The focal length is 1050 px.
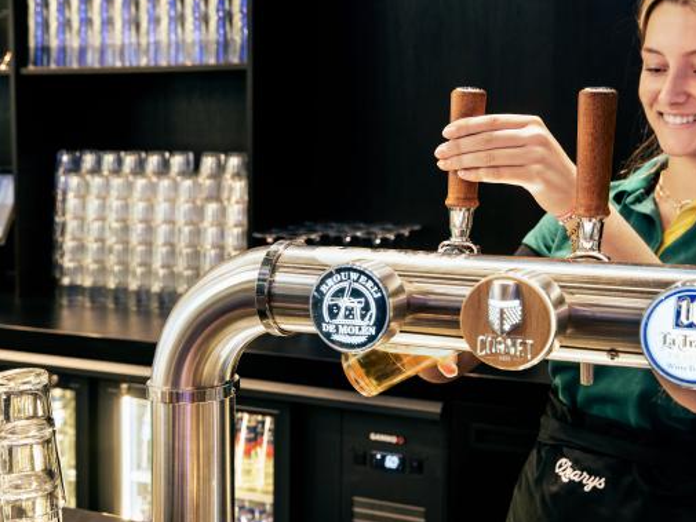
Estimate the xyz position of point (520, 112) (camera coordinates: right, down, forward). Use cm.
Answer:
(52, -45, 315)

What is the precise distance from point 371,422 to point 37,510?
1667 mm

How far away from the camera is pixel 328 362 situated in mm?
2580

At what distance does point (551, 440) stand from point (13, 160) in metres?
2.46

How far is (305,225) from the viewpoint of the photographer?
121 inches

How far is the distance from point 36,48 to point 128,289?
0.85 meters

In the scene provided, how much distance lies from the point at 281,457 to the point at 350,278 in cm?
197

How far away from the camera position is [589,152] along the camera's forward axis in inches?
30.7

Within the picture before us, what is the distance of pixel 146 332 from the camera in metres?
2.85

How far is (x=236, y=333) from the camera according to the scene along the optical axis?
0.90 metres

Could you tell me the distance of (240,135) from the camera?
11.9ft

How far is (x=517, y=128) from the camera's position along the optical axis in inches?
33.1

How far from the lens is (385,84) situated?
3.36 m

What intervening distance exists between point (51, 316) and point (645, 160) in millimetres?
1864

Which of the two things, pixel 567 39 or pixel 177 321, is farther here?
pixel 567 39

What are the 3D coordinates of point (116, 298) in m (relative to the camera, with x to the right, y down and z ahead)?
(-0.75, 0.12, 3.38)

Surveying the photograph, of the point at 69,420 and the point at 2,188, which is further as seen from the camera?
the point at 2,188

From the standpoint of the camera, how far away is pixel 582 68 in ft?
10.1

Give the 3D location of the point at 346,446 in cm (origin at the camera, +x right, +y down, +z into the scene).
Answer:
(0, 47, 262)

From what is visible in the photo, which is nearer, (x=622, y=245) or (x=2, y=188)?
(x=622, y=245)

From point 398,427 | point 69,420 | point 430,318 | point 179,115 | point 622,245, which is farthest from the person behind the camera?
point 179,115

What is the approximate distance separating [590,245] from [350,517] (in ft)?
6.50

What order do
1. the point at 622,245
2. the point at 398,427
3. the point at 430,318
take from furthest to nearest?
1. the point at 398,427
2. the point at 622,245
3. the point at 430,318
